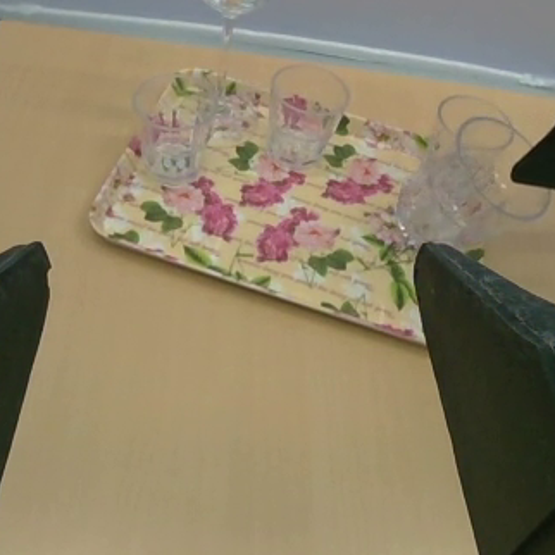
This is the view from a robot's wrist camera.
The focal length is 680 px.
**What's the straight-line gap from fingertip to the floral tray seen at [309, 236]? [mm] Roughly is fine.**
~381 mm.

